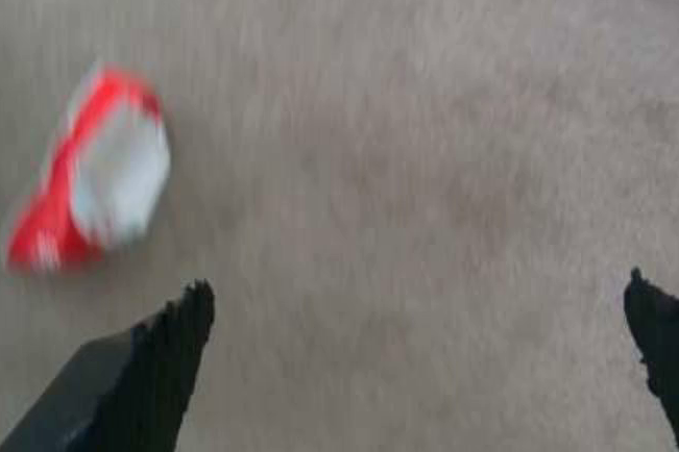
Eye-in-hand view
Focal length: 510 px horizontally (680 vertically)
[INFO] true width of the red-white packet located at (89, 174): 104 mm.
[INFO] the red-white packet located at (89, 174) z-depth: 420 mm.
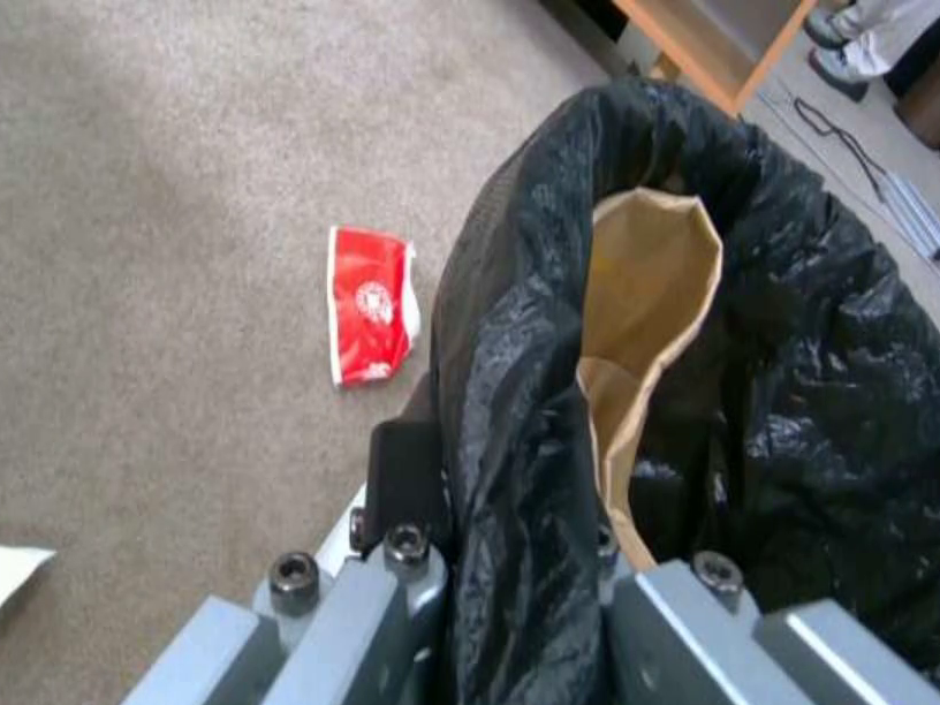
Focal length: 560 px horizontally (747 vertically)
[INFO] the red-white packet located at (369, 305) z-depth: 610 mm.
